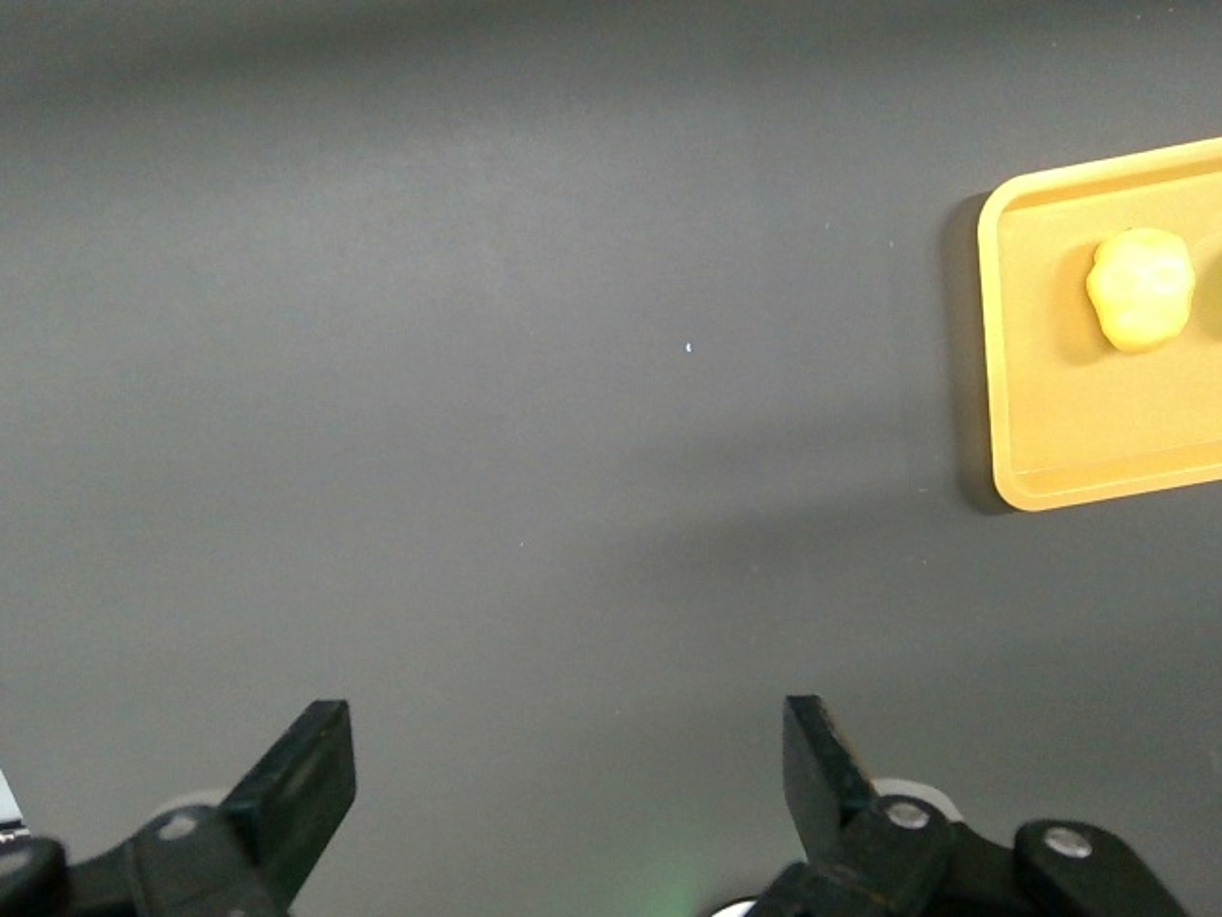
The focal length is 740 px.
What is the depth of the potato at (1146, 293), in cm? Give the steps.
Real size ≈ 9.1 cm
Edge pixels: (1122, 232), (1165, 342)
Size in the image = √((1165 − 1122)² + (342 − 232)²) = 118 px
Distance from the camera = focal length × real size ÷ size in the image = 740 × 9.1 ÷ 118 = 57.1 cm
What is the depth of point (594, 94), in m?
0.558
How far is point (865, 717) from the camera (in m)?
0.676
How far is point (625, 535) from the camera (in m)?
0.638
